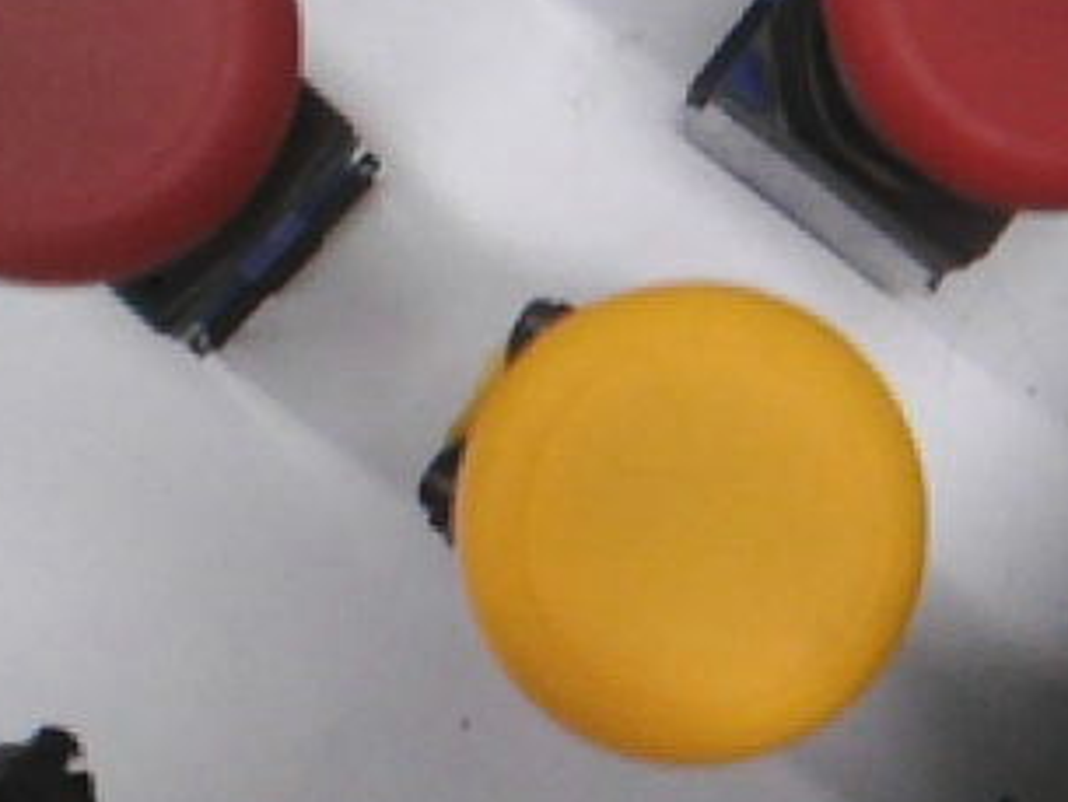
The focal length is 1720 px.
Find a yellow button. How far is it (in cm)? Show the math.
Position in the image: (695, 523)
Opposite edges: (691, 288), (691, 761)
Size in pixels = 761 − 288 = 473 px
Physical size ≈ 3.9 cm
Distance from the camera = focal length × physical size ÷ size in pixels = 1720 × 3.9 ÷ 473 = 14.2 cm
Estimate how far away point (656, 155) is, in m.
0.215
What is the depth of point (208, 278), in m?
0.177
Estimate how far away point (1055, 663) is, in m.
0.220
